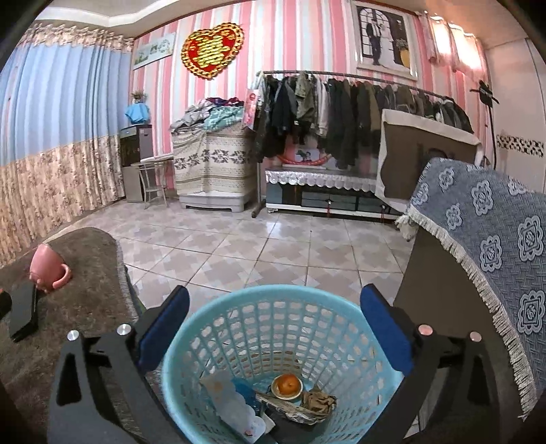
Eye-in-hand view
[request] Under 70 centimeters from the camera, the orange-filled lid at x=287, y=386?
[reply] yes
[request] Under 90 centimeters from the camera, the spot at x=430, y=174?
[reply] yes
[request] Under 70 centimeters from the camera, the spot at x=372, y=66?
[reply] no
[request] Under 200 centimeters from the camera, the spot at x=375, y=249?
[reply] yes
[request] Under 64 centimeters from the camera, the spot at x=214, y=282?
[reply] no
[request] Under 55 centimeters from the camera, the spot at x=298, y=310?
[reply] yes
